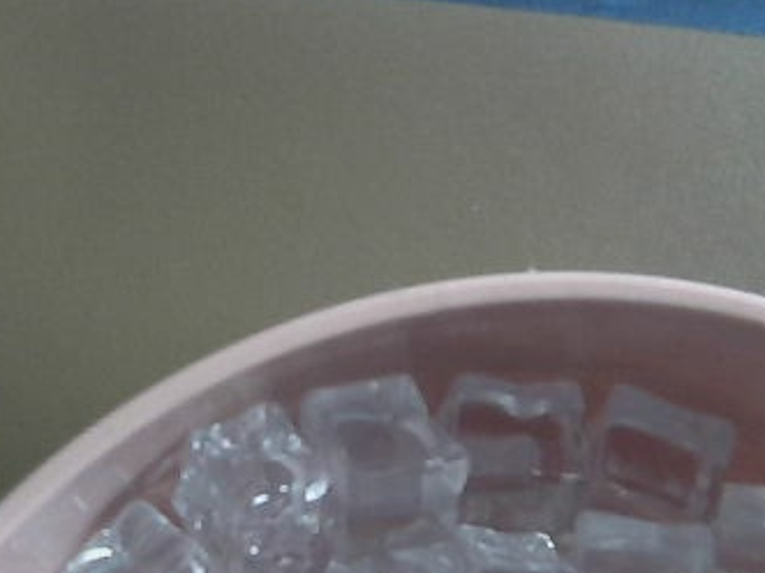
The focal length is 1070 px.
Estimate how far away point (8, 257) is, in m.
0.227
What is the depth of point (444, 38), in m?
0.229
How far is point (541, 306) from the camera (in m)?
0.138
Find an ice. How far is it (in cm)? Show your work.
Position in the image: (657, 454)
Opposite edges: (592, 440), (719, 482)
Size in the image = sqrt((719 - 592)**2 + (482 - 440)**2) = 134 px
Actual size ~ 2.3 cm
Depth = focal length * actual size / size in the image = 1070 * 2.3 / 134 = 18.4 cm
